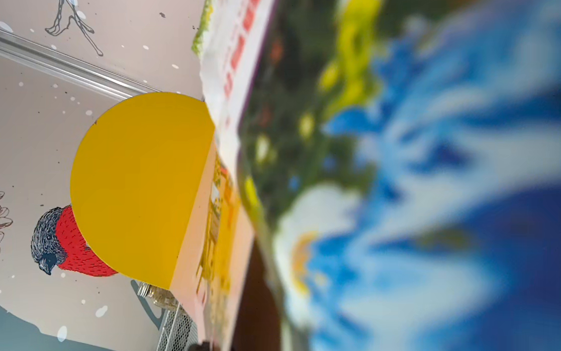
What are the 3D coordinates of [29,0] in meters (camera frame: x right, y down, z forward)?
(-0.420, -0.275, 0.486)

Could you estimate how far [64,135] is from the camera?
2.024 ft

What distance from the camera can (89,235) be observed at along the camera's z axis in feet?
1.021

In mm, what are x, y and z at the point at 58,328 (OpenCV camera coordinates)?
(-412, 267, 563)

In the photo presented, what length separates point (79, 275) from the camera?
1.940 ft

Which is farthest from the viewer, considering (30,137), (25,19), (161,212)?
(30,137)

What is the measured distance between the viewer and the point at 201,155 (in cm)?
37.6

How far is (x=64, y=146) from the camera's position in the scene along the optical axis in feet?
2.013

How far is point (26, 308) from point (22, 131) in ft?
1.051

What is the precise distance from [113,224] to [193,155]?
0.111 m

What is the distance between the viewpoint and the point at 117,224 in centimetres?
32.5

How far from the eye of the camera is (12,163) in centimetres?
57.0

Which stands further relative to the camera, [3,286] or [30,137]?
[30,137]

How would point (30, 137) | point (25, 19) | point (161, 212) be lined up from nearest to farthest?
point (161, 212) → point (25, 19) → point (30, 137)

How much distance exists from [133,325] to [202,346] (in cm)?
63.0

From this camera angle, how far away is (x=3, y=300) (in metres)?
0.533

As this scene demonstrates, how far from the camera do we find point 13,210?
1.840 ft

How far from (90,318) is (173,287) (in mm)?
396

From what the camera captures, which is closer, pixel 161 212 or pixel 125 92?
pixel 161 212

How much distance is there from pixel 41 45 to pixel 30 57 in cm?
3.1

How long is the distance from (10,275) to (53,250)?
0.084 meters

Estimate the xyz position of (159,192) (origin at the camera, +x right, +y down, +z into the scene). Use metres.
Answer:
(-0.131, 0.018, 0.349)
